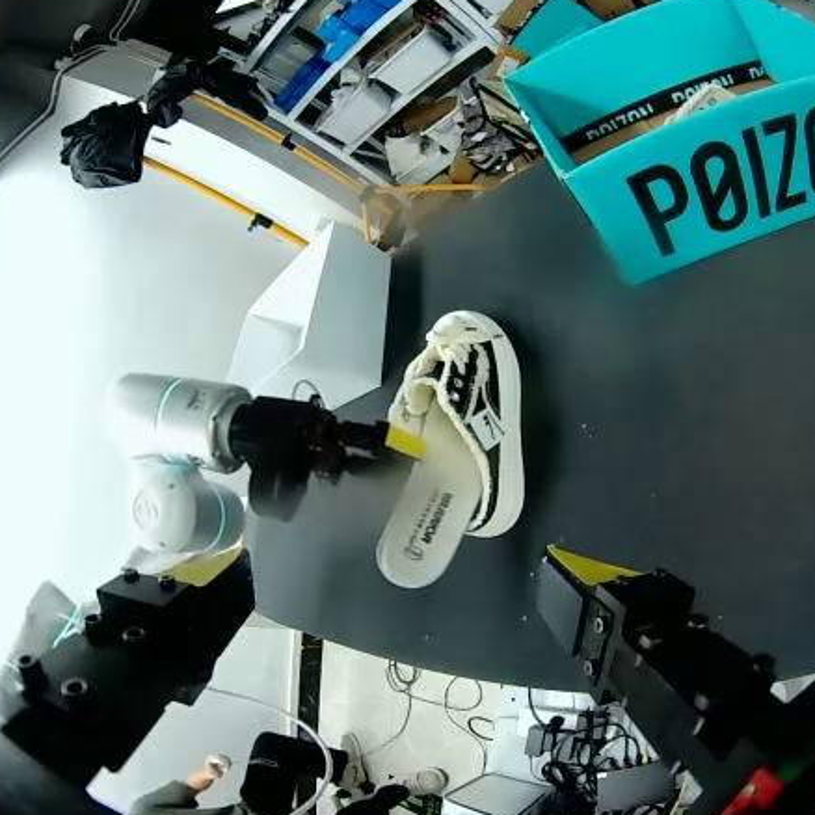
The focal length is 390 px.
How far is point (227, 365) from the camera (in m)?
1.724
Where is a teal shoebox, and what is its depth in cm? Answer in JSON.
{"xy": [700, 207], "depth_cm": 22.0}
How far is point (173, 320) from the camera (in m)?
1.564
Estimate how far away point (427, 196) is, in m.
2.119
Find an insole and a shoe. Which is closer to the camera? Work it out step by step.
Insole: at (443, 488), depth: about 33.1 cm
Shoe: at (464, 371), depth: about 37.2 cm
Depths: 33.1 < 37.2
Closer: insole
